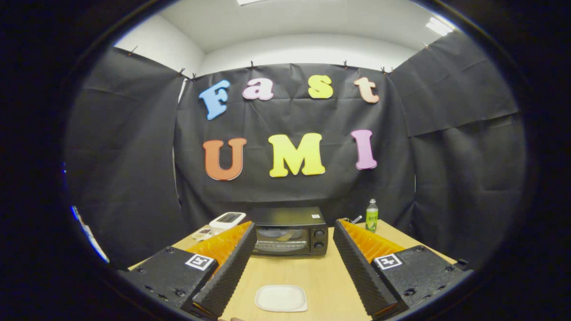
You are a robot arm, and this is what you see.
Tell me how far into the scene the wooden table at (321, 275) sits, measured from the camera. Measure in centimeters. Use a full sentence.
The wooden table at (321, 275) sits 38.5 cm from the camera.
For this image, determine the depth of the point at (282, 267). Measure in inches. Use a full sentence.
From where the picture was taken, the point at (282, 267) is about 18.0 in away.
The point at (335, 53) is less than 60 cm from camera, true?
nope
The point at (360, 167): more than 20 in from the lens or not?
yep
